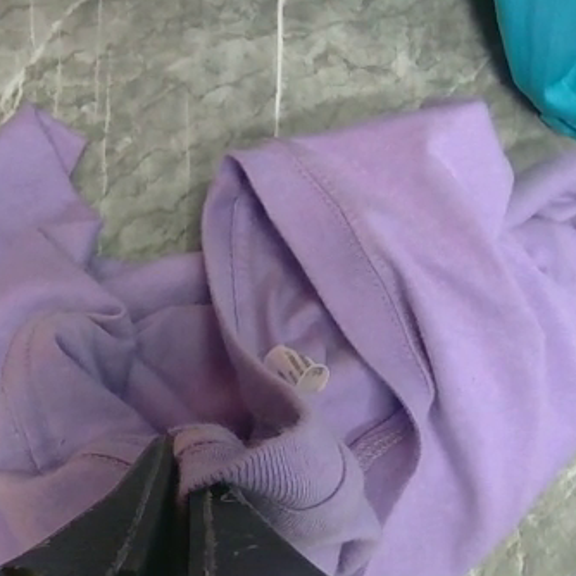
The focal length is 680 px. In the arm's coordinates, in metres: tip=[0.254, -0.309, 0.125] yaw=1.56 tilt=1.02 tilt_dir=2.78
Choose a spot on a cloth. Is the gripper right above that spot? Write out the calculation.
Cloth: pixel (457, 249)
Going straight down, the gripper lands at: (186, 455)
Error right in the image ≈ 0.130 m
Error up in the image ≈ 0.069 m
Image right, in the arm's axes = (cos(yaw), sin(yaw)) = (cos(1.56), sin(1.56)) = (0.011, 1.000)
Image up, in the arm's axes = (-sin(yaw), cos(yaw)) = (-1.000, 0.011)
Move = error right * image right + error up * image up = 0.130 * (0.011, 1.000) + 0.069 * (-1.000, 0.011) = (-0.068, 0.131) m
Target = tip + move = (0.254, -0.309) + (-0.068, 0.131) = (0.186, -0.178) m
Length of the move = sqrt((-0.068)^2 + 0.131^2) = 0.148 m
Lined up (within 0.02 m)? 0.148 >= 0.02, so no
